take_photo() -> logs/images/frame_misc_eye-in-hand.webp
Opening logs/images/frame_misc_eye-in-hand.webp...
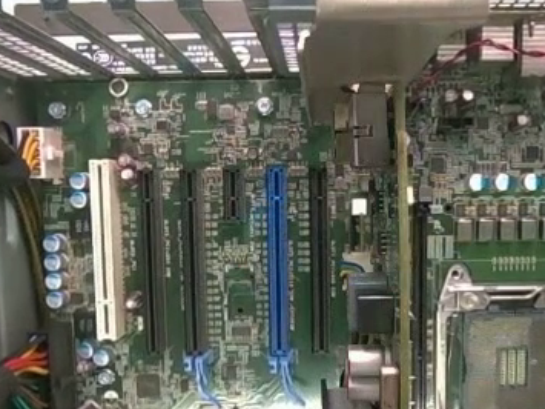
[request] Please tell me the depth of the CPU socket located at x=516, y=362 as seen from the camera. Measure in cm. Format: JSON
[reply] {"value_cm": 28.6}
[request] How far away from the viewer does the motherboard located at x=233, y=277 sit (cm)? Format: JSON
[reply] {"value_cm": 29.8}
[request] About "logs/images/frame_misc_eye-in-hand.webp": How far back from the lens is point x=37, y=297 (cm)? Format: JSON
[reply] {"value_cm": 30.8}
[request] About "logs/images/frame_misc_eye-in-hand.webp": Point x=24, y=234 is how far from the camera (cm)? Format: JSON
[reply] {"value_cm": 30.2}
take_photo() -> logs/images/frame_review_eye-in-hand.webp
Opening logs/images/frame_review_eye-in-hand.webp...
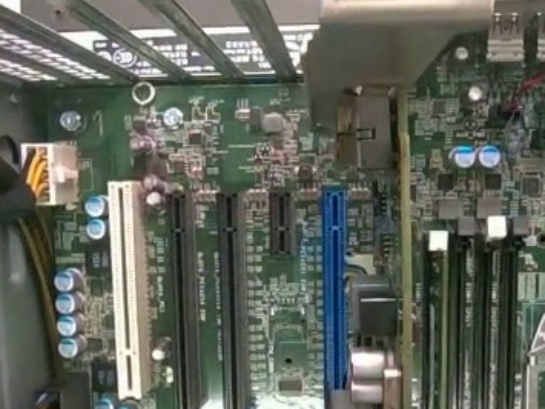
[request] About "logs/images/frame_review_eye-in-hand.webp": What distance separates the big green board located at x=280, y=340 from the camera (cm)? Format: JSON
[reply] {"value_cm": 24.4}
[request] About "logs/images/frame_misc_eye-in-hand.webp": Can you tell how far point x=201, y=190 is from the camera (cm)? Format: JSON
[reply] {"value_cm": 29.9}
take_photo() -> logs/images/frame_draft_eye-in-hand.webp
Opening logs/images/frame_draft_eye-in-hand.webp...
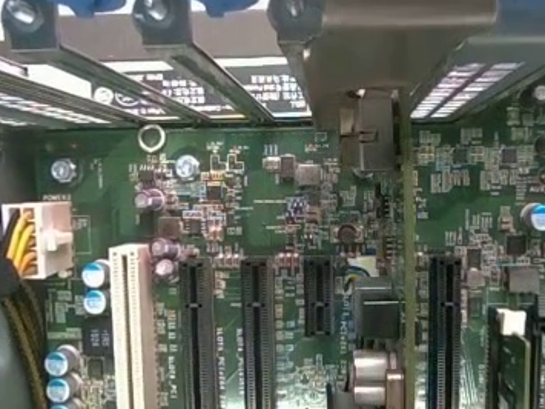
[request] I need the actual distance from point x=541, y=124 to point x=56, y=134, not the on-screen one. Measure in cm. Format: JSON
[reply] {"value_cm": 15.9}
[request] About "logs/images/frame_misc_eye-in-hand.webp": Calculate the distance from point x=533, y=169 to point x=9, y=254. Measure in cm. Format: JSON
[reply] {"value_cm": 25.2}
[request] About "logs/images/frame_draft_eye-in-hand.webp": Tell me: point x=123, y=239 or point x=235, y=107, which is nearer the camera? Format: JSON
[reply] {"value": "point x=235, y=107"}
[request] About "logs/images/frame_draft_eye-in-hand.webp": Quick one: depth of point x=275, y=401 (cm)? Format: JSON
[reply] {"value_cm": 20.1}
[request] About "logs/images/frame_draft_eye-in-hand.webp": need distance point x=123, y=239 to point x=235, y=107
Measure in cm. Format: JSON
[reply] {"value_cm": 6.8}
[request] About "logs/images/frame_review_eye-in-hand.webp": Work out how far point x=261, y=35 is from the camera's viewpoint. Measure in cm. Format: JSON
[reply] {"value_cm": 17.8}
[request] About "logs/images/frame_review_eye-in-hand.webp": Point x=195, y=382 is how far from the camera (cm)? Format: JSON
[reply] {"value_cm": 24.7}
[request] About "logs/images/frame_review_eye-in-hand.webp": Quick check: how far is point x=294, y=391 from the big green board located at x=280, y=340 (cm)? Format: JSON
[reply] {"value_cm": 2.2}
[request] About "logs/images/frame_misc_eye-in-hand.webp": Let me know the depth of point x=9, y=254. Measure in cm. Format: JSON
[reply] {"value_cm": 29.0}
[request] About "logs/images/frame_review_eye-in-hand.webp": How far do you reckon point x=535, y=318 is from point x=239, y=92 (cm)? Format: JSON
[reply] {"value_cm": 14.9}
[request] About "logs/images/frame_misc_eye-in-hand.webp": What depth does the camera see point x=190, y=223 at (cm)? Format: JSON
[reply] {"value_cm": 29.9}
